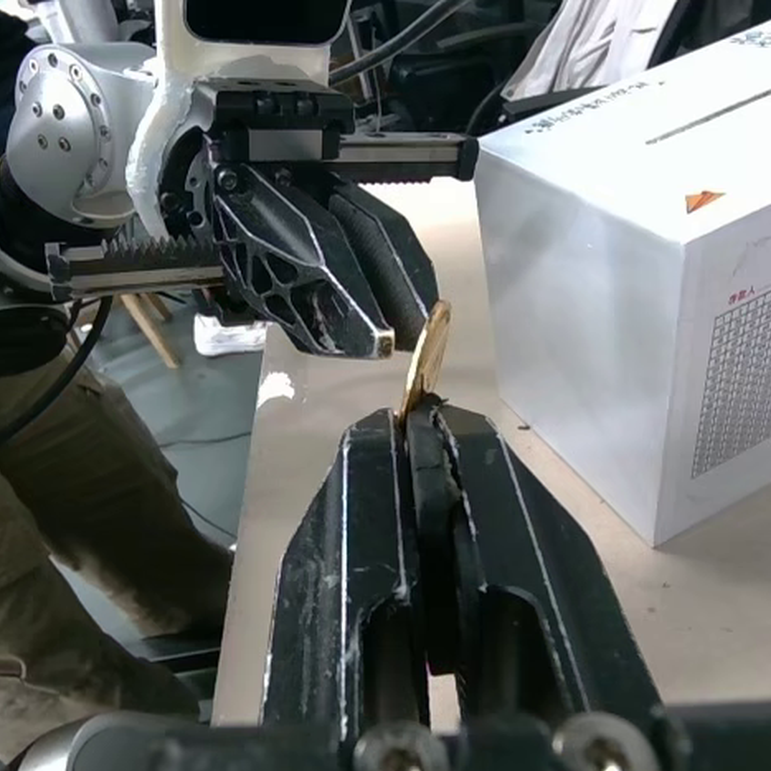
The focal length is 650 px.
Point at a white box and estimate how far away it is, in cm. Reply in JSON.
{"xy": [689, 354], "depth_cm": 20.3}
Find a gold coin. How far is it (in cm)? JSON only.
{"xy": [428, 354], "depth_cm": 11.4}
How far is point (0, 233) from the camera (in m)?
0.288
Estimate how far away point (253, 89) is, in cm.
15.3
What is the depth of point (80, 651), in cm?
62.3
